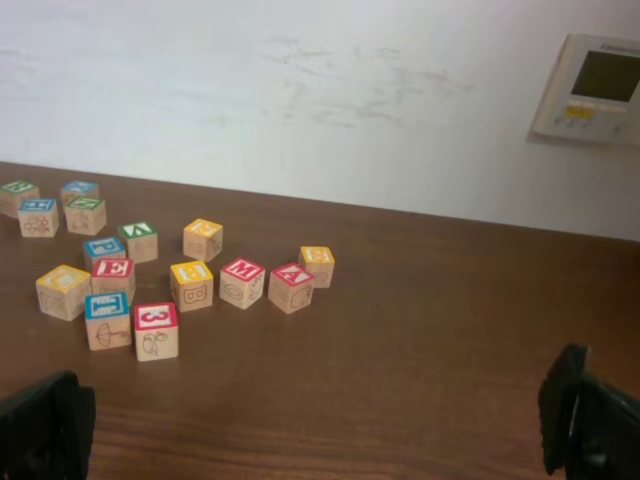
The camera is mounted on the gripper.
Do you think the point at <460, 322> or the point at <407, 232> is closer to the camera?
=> the point at <460, 322>
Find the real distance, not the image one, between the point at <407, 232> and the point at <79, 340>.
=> roughly 41.6 centimetres
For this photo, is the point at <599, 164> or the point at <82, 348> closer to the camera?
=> the point at <82, 348>
